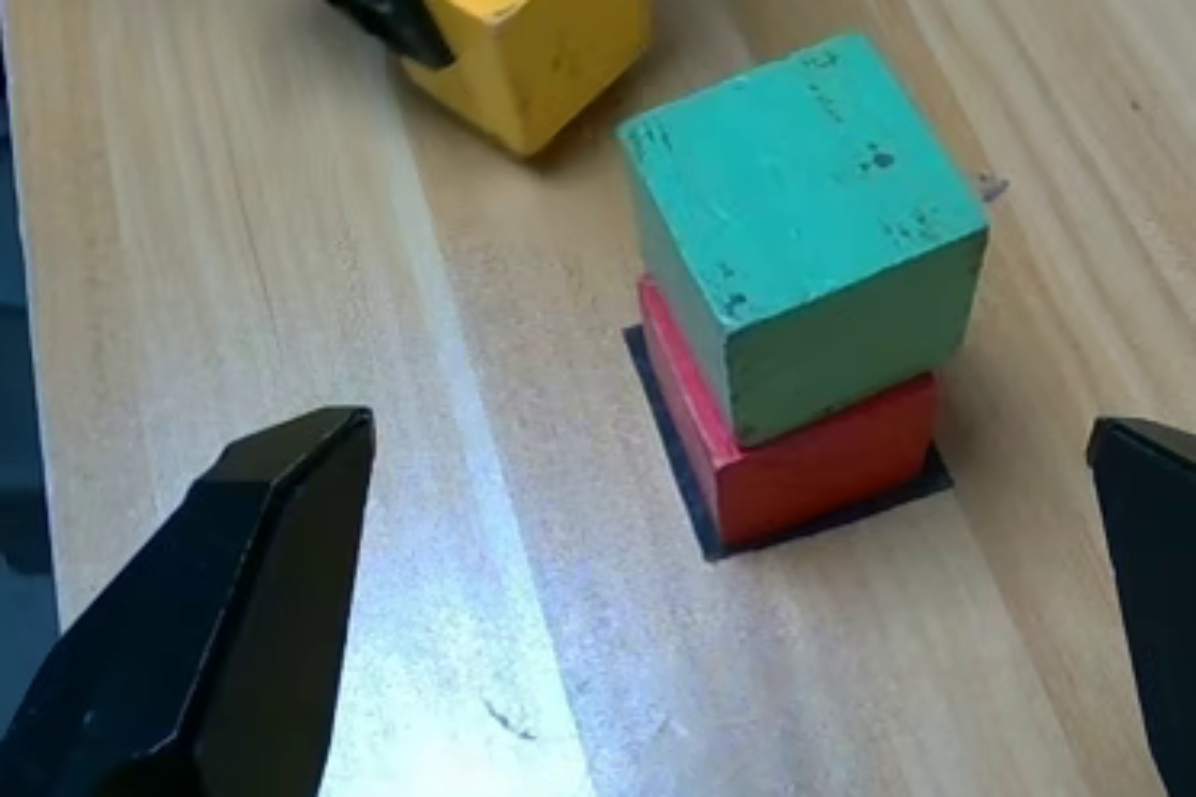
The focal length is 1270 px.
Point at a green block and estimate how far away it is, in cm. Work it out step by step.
Location: (811, 226)
Endpoints: (743, 76), (882, 387)
Size in the image = √((882 − 743)² + (387 − 76)²) = 341 px
True size ≈ 5.2 cm
Depth = focal length × true size / size in the image = 1270 × 5.2 / 341 = 19.4 cm
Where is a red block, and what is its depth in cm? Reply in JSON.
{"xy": [766, 490], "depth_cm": 21.8}
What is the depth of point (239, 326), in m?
0.270
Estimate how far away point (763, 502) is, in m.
0.223
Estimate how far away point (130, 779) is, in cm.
7.8
